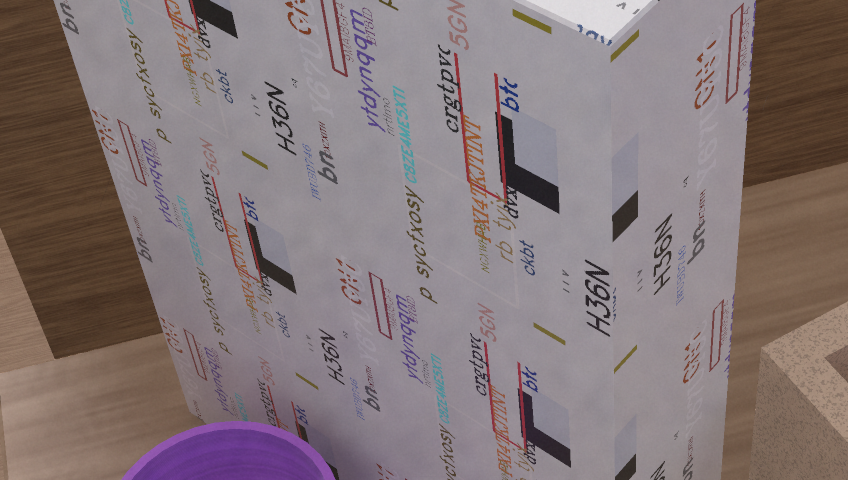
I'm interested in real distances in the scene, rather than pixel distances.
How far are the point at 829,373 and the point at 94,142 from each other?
1.439 ft

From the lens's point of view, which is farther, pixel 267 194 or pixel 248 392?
pixel 248 392

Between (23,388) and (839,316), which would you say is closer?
(839,316)

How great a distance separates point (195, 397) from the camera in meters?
0.615

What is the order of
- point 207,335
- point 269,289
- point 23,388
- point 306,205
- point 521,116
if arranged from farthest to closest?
1. point 23,388
2. point 207,335
3. point 269,289
4. point 306,205
5. point 521,116

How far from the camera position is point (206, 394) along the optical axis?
60.5 centimetres

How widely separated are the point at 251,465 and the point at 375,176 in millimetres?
159

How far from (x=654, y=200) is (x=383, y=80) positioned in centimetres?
6.7

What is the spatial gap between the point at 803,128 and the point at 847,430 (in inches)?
19.26

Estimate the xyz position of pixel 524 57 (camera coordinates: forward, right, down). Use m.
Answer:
(0.346, 0.020, -0.037)

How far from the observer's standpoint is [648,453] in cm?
44.7

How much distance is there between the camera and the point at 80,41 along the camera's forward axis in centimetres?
48.6

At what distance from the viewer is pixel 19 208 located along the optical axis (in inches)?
32.53

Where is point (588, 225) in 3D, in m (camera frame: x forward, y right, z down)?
(0.369, 0.036, -0.003)

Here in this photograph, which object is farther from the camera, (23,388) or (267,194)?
(23,388)

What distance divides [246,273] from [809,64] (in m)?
0.467

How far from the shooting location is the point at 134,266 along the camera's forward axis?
87.5cm

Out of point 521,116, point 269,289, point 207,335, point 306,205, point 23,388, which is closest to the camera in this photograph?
point 521,116

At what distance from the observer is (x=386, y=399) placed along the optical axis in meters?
0.502

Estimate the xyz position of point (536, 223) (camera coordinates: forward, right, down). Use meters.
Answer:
(0.383, 0.025, -0.004)

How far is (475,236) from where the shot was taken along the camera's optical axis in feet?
1.329

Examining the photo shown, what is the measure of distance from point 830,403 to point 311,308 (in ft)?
0.490

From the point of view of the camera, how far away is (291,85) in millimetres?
419
